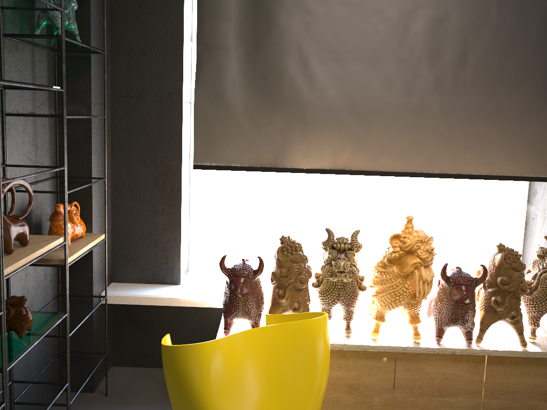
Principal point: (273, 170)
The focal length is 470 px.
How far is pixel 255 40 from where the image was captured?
9.19 ft

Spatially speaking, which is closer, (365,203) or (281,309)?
(281,309)

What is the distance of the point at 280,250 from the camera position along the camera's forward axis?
228cm

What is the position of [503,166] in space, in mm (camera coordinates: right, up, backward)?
(1405, 24, -2887)

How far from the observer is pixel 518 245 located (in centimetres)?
323

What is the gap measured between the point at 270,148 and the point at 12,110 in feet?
4.58

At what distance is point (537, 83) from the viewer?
9.28 ft

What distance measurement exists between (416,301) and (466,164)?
103 centimetres

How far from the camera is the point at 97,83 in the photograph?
8.67 ft

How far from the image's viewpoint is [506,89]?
9.29 feet

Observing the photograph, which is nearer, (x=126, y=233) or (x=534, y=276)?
(x=534, y=276)

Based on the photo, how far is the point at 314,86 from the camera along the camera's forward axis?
9.25ft

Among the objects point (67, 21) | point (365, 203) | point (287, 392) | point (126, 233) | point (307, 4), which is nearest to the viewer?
point (287, 392)

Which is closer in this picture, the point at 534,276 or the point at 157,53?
the point at 534,276

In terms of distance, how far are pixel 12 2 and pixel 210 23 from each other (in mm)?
1063

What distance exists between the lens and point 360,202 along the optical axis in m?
3.20

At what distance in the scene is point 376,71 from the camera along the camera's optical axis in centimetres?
283

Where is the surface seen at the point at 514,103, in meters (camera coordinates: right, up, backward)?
(1.45, 0.41, -2.84)

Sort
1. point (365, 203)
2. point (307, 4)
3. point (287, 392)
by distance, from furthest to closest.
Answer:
point (365, 203), point (307, 4), point (287, 392)

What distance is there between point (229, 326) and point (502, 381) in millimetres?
1411

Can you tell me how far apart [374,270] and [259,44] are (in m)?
1.45

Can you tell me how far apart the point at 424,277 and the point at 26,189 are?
1.79m

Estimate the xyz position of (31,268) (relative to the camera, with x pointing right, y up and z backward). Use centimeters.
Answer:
(-120, -49, -235)
